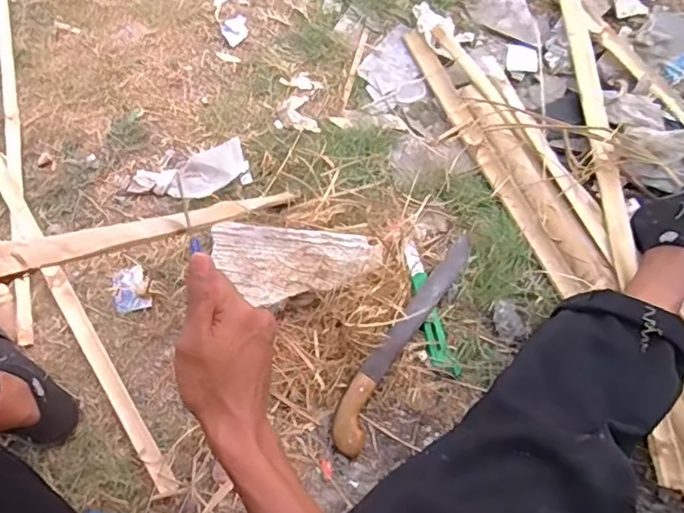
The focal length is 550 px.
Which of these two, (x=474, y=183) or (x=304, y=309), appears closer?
(x=304, y=309)

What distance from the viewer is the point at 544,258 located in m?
0.781

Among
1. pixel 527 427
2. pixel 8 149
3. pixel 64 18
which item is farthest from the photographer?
pixel 64 18

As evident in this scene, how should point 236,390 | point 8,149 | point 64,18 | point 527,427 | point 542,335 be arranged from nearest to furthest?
1. point 236,390
2. point 527,427
3. point 542,335
4. point 8,149
5. point 64,18

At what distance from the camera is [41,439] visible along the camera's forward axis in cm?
63.0

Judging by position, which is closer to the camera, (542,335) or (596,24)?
(542,335)

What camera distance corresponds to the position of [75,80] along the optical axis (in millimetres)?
851

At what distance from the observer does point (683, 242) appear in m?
0.739

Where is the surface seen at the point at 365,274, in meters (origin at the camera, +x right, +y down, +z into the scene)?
(0.029, 0.023, 0.710)

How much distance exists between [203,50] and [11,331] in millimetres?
526

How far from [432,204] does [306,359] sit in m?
0.299

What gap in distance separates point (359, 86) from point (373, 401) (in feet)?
1.622

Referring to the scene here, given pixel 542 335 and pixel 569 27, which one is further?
pixel 569 27

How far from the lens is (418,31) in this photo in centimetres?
90.7

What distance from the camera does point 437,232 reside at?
2.630 feet

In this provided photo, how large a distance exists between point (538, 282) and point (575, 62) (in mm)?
392

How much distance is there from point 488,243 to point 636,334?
8.45 inches

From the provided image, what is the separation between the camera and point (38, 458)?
2.147 ft

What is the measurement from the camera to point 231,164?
31.76 inches

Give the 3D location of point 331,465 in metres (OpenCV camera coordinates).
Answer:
(-0.014, 0.256, 0.676)

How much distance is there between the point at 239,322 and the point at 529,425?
12.54 inches

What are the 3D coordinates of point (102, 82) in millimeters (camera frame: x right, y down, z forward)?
(-380, -277, 853)

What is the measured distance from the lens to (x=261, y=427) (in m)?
0.374
